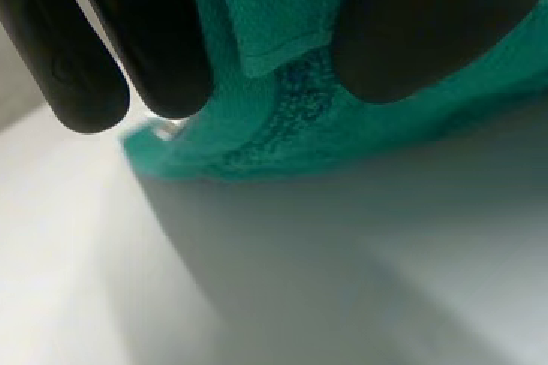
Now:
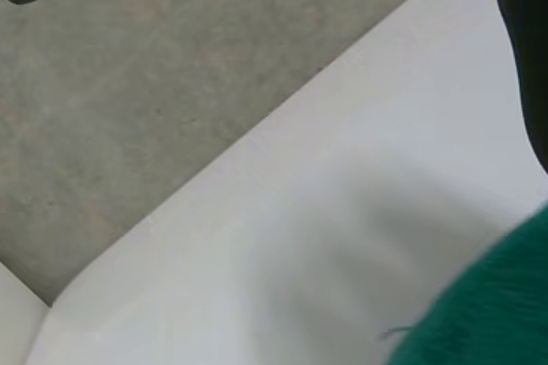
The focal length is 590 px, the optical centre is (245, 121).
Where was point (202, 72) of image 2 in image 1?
out of view
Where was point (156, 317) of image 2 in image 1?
out of view
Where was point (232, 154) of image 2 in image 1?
out of view
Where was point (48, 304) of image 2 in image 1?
out of view
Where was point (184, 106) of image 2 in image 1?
out of view
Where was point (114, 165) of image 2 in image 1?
out of view
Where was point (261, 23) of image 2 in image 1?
out of view
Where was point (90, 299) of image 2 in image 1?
out of view
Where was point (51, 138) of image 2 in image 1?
out of view
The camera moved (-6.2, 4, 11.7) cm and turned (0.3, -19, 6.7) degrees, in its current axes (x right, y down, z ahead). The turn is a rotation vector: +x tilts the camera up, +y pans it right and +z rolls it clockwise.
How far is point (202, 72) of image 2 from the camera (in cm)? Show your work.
Match in image 1: out of view, so can't triangulate
Estimated depth ≈ 53.0 cm
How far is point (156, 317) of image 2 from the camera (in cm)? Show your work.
Match in image 1: out of view, so can't triangulate
Estimated depth ≈ 35.2 cm
